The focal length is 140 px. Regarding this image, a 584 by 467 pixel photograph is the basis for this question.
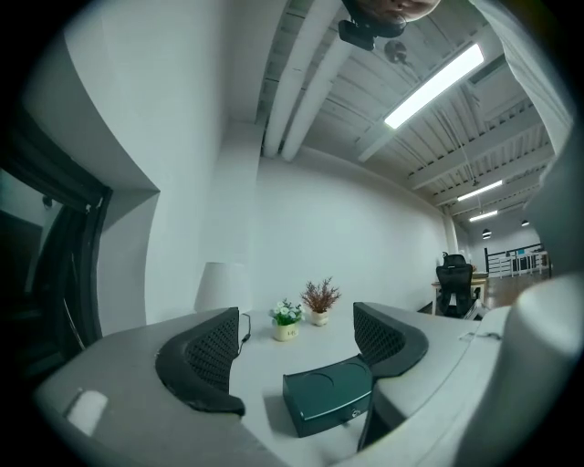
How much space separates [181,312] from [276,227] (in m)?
1.028

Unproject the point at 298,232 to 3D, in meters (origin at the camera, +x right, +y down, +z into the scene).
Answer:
(0.041, -0.026, 1.408)

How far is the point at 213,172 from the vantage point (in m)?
1.031

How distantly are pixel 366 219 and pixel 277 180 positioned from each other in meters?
1.269

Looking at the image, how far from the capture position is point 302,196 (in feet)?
4.903

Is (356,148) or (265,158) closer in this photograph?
(265,158)

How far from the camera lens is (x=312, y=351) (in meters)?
0.457

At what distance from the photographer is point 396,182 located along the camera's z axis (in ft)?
6.935

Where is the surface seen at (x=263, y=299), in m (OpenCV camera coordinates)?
(-0.291, 0.600, 1.179)

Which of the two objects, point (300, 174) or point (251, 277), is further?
point (300, 174)

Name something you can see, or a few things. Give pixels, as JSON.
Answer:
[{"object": "box", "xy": [328, 397]}]

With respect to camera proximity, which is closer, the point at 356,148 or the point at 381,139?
the point at 381,139

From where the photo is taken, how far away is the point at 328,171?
1.692 meters

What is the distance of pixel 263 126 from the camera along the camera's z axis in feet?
4.131

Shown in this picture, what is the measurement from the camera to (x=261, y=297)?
1177 millimetres

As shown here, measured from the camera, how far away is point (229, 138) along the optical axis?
3.685ft

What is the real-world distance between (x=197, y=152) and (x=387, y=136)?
6.311ft

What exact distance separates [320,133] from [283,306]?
6.804 ft
